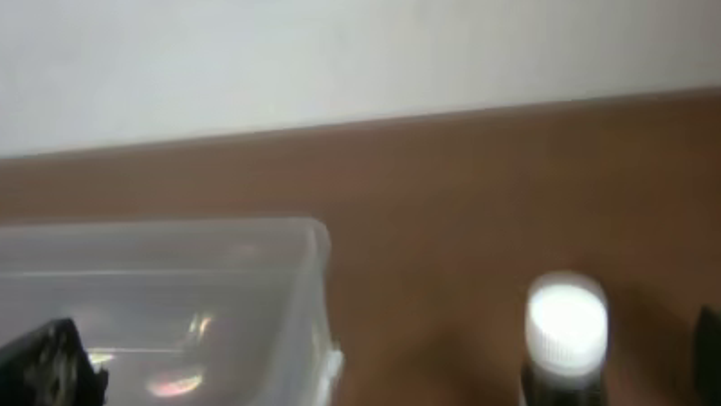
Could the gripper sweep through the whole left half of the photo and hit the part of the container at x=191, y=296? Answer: Yes.
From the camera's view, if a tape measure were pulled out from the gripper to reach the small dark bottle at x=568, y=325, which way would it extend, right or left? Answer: Right.
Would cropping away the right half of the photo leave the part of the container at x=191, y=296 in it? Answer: Yes.
